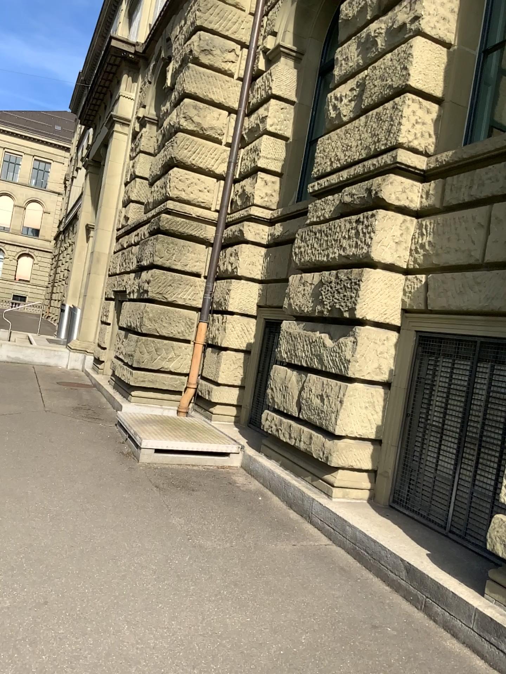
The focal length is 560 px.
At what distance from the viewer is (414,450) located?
192 inches

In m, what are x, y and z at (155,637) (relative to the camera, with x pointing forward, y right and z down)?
(2.73, -0.47, 1.50)

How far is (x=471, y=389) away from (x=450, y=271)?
0.94m

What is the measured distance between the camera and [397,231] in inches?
195

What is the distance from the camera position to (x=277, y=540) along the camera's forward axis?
411 centimetres

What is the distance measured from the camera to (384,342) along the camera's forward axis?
16.1 ft

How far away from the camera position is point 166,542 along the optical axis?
377cm

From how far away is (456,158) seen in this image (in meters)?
4.50

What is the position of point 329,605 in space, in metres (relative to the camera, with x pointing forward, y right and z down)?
(3.35, 0.46, 1.65)

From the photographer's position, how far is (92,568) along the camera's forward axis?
3.29m

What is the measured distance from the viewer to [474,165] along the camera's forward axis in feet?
14.4

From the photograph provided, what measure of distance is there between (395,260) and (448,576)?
2561 mm

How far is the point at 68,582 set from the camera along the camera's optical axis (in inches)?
122

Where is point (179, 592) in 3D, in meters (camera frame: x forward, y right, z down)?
(3.18, -0.41, 1.49)

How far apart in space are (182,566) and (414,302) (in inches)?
109

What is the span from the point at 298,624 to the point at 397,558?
98 centimetres

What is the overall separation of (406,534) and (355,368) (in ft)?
4.61
